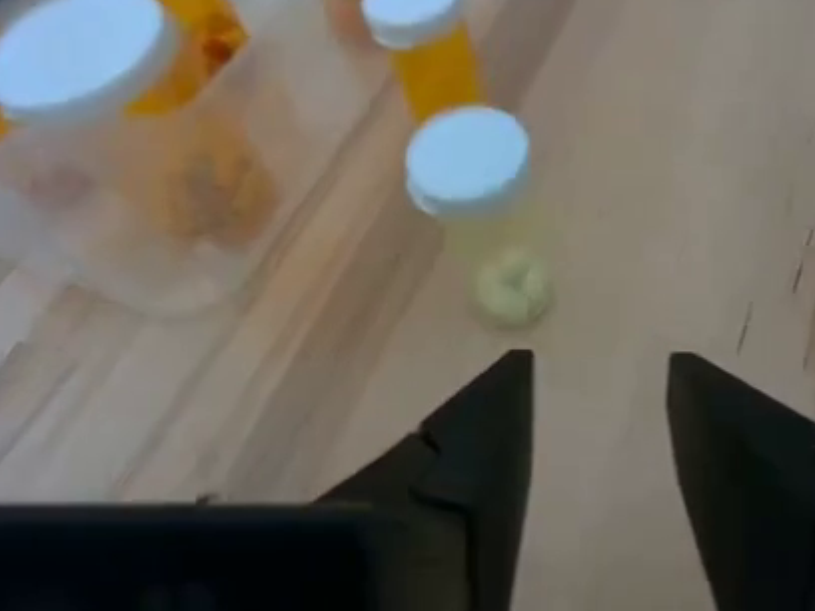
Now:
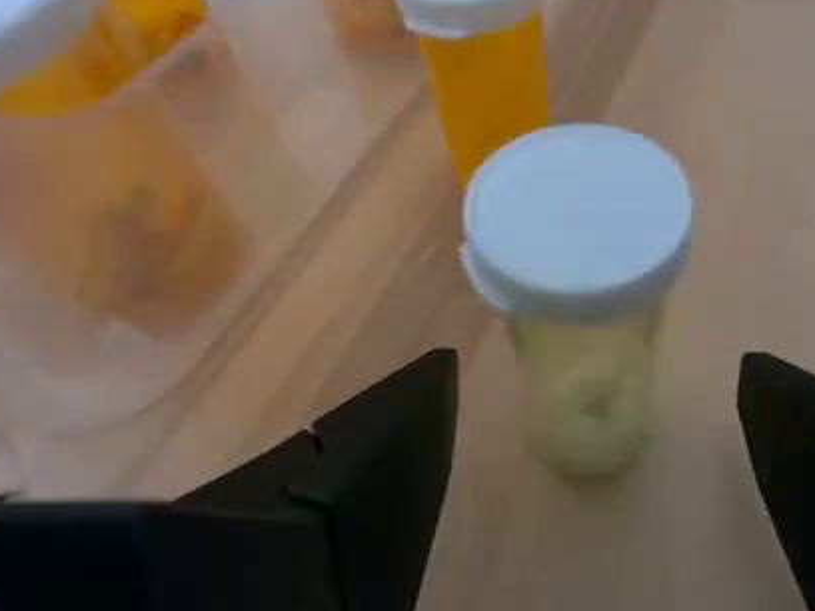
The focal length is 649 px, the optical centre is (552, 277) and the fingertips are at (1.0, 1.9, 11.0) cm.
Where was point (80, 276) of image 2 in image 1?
[171, 218]
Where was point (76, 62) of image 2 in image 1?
[171, 82]
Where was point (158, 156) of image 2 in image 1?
[220, 137]
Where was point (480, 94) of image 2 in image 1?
[426, 80]
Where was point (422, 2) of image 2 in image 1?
[383, 26]
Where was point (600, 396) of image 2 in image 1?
[516, 274]
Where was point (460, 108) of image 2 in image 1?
[414, 90]
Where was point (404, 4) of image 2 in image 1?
[372, 26]
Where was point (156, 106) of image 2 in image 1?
[220, 104]
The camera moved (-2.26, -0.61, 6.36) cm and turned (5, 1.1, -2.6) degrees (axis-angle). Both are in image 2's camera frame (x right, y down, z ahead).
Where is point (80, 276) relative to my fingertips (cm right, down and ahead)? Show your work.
In image 1: (171, 218)
Lens distortion: small
Without the rotation = (171, 218) rotated by (-5, -1.1, 2.6) degrees = (158, 257)
Parallax in x = 158 - 80 = 78 px
Pixels from centre = 158 - 552 = -394 px
Depth = (focal length · move right - pixels from centre · move ahead) / parallax = (649 · (-2.26) - (-394) · 6.36) / 78 = (-1466.74 - (-2505.84)) / 78 = 1039.1 / 78 = 13.3 cm
Right of the camera = (x - centre x) · depth / focal length = (80 - 552) · 13.3 / 649 = -9.7 cm
Down from the camera = (y - centre y) · depth / focal length = (276 - 277) · 13.3 / 649 = 0.0 cm
From the fingertips = (right, down, depth) - fingertips = (-9.7, 0.0, 13.3) - (1.0, 1.9, 11.0) = (-10.7, -1.9, 2.3) cm
Is that point where the fingertips would close? no
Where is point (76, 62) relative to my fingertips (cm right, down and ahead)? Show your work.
In image 1: (171, 82)
Lens distortion: small
Without the rotation = (171, 82) rotated by (-5, -1.1, 2.6) degrees = (171, 123)
Parallax in x = 171 - 76 = 95 px
Pixels from centre = 171 - 552 = -381 px
Depth = (focal length · move right - pixels from centre · move ahead) / parallax = (649 · (-2.26) - (-381) · 6.36) / 95 = (-1466.74 - (-2423.16)) / 95 = 956.42 / 95 = 10.1 cm
Right of the camera = (x - centre x) · depth / focal length = (76 - 552) · 10.1 / 649 = -7.4 cm
Down from the camera = (y - centre y) · depth / focal length = (62 - 277) · 10.1 / 649 = -3.3 cm
From the fingertips = (right, down, depth) - fingertips = (-7.4, -3.3, 10.1) - (1.0, 1.9, 11.0) = (-8.4, -5.2, -0.9) cm
Is that point where the fingertips would close? no
